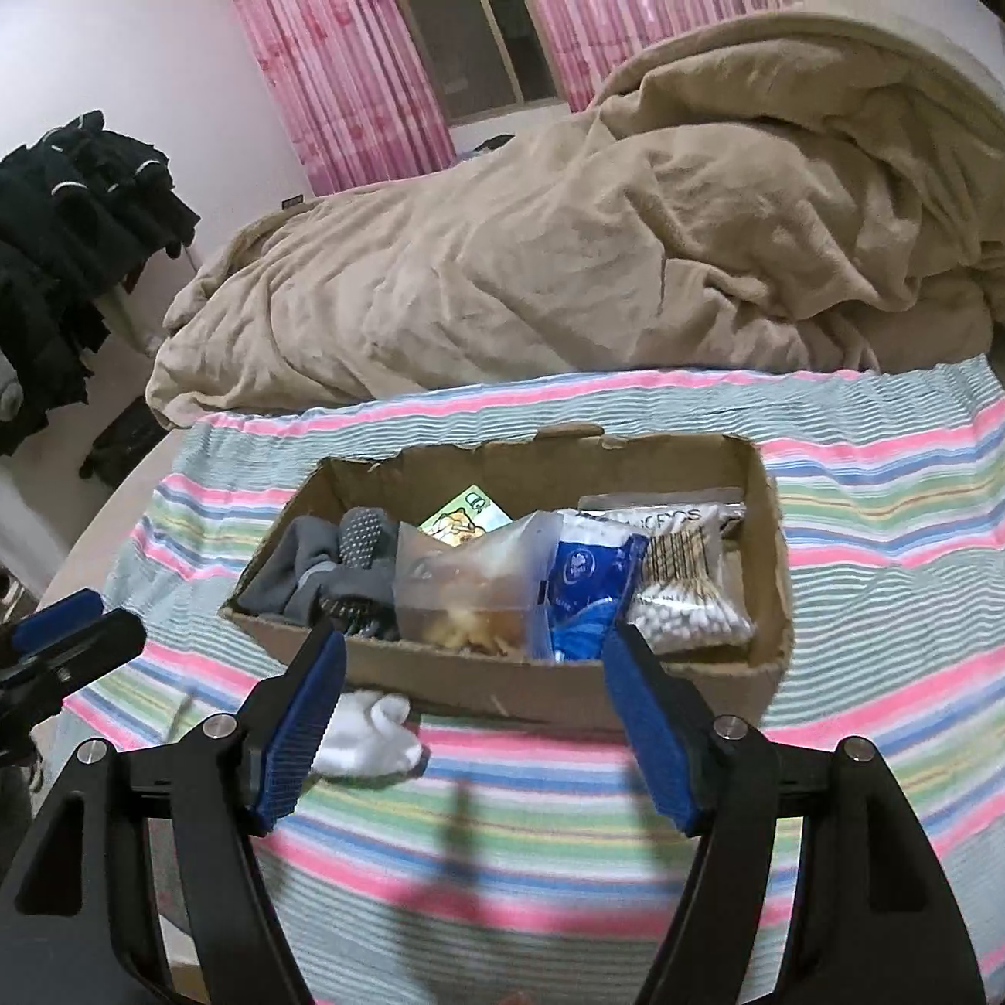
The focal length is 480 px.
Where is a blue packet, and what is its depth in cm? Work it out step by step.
Pixel: (599, 556)
Edges: (548, 582), (629, 601)
Apparent span = sqrt((629 - 548)^2 + (601 - 582)^2) = 83 px
True span ≈ 3.4 cm
Distance = focal length * true span / apparent span = 480 * 3.4 / 83 = 19.7 cm
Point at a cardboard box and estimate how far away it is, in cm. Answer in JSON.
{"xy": [560, 465], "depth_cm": 24.8}
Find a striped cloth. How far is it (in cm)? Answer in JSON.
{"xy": [526, 863], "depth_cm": 15.3}
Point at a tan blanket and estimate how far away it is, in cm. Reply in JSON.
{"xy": [784, 190], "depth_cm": 24.1}
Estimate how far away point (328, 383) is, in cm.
49.3
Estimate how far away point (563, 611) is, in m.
0.19
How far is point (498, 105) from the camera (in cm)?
195.3
